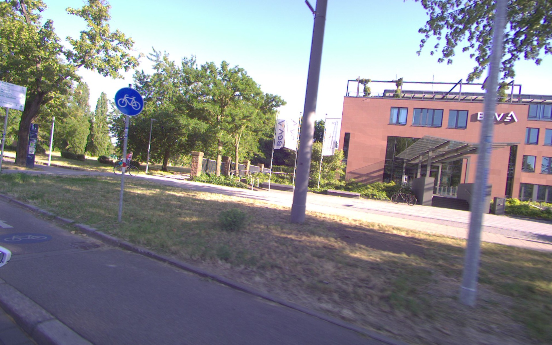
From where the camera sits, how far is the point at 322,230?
25.0 feet

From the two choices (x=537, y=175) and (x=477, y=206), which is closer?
(x=477, y=206)

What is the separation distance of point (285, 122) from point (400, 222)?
15990mm

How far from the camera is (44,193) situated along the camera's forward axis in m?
9.02

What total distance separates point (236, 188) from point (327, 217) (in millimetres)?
10681

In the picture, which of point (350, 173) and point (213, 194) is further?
point (350, 173)

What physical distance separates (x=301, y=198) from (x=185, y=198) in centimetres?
540

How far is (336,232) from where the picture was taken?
24.8 feet

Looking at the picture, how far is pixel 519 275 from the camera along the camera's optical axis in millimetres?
5170

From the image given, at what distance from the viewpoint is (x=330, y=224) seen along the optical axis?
29.0ft

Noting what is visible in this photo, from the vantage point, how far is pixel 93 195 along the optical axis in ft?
32.1

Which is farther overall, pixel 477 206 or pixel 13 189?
pixel 13 189

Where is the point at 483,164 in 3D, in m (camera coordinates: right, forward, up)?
(2.63, 3.63, 0.19)

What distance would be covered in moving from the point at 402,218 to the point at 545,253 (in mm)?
5398

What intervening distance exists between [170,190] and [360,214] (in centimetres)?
925

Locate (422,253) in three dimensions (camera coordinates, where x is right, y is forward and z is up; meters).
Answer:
(3.20, 6.25, -1.54)

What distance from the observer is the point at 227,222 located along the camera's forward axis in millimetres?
6528

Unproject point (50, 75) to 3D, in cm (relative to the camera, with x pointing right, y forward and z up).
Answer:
(-1579, 1978, 702)

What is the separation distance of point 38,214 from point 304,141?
6.85 metres

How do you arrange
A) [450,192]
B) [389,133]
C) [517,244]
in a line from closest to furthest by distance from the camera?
1. [517,244]
2. [450,192]
3. [389,133]

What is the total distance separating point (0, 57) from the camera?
1675 cm

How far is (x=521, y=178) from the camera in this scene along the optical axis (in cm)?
3970

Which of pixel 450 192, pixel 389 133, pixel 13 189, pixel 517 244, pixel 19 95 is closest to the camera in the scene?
pixel 517 244
